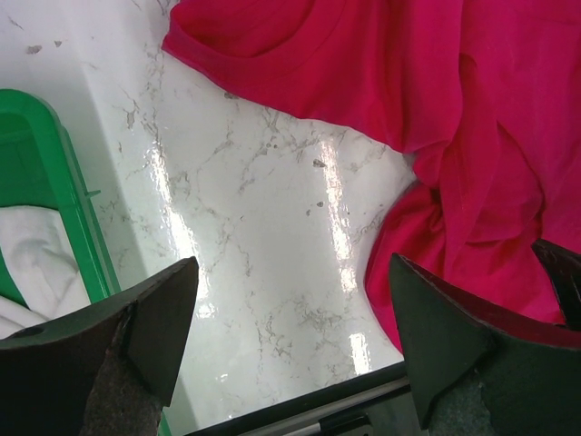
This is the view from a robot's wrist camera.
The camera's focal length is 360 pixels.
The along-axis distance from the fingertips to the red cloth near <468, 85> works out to 0.153 meters.
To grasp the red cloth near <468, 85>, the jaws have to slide right.
